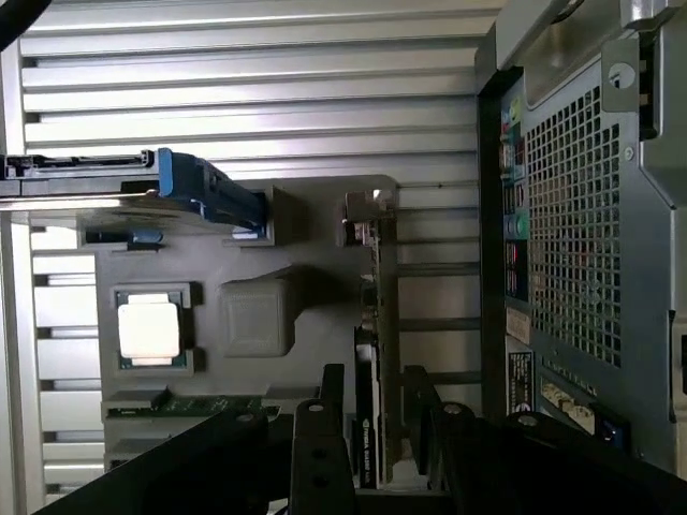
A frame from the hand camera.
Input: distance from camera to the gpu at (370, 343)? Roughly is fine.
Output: 22 centimeters
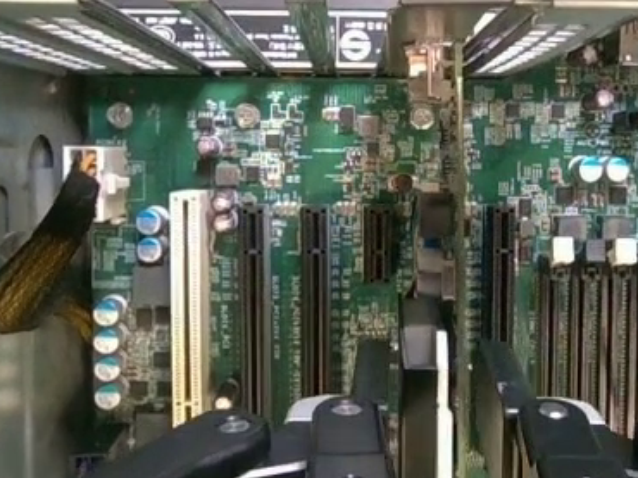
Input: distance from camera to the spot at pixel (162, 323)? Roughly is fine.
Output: 24 centimeters
